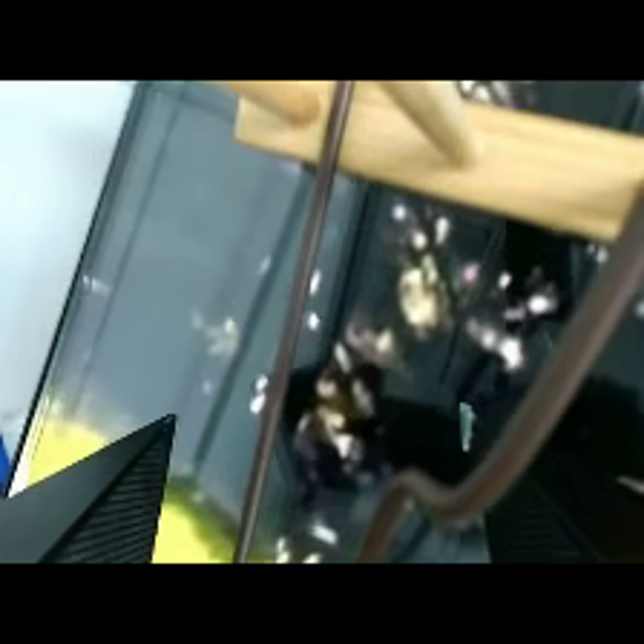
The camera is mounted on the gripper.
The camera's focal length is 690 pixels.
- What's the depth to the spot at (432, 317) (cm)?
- It's 17.6 centimeters away.
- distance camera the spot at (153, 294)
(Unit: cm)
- Depth: 20.9 centimeters.
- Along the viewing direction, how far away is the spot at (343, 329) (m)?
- Approximately 0.185 meters.
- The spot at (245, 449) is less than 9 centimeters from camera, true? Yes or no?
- No.
